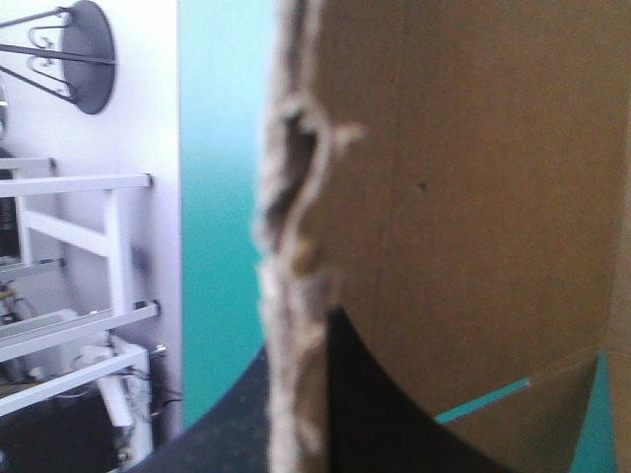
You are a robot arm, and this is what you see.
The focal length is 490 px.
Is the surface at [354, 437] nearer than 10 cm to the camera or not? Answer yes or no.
yes
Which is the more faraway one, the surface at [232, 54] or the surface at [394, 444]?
The surface at [232, 54] lies farther out.
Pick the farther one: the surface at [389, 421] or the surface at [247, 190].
The surface at [247, 190] is further away.
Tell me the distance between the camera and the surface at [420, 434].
The camera is 6.7 cm from the surface at [420, 434].
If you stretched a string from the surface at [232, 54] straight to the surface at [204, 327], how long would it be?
Just about 27.6 cm.
